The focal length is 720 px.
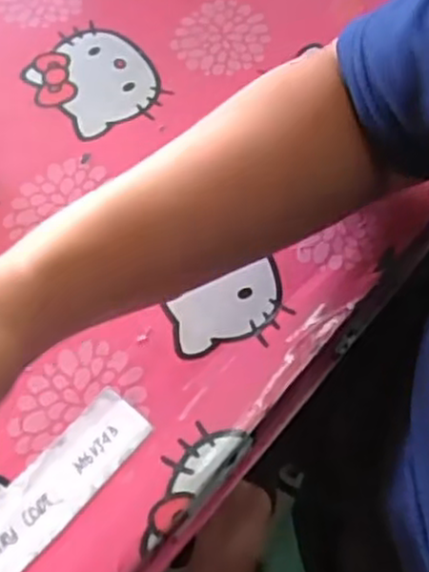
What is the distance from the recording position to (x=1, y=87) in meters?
0.45

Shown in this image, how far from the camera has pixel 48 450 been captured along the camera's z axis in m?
0.36

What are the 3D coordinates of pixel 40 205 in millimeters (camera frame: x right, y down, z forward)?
(-100, -47, 415)

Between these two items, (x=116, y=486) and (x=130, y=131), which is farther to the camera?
(x=130, y=131)

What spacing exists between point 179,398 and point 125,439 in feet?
0.11

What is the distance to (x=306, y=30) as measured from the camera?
474 mm

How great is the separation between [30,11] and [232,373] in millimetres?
285

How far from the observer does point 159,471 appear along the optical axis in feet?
1.18

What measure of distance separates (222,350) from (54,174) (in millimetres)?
144

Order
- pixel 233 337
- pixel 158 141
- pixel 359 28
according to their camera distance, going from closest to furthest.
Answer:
pixel 359 28 < pixel 233 337 < pixel 158 141

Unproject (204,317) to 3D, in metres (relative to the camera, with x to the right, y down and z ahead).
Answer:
(-0.005, 0.016, 0.390)

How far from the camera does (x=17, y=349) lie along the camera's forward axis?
0.774 ft

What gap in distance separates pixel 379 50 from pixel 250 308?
152 millimetres

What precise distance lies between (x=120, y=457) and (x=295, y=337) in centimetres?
10.6

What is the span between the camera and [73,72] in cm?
45.3

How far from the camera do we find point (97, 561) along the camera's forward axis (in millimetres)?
345

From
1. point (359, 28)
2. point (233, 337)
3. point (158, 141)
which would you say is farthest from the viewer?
point (158, 141)

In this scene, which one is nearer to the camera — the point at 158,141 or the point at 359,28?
the point at 359,28

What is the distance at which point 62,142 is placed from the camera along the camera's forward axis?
16.90 inches

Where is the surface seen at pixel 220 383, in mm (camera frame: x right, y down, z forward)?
(3, 48, 379)

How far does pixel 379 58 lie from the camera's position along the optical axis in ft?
1.04

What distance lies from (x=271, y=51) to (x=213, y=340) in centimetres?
20.4

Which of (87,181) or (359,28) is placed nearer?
(359,28)
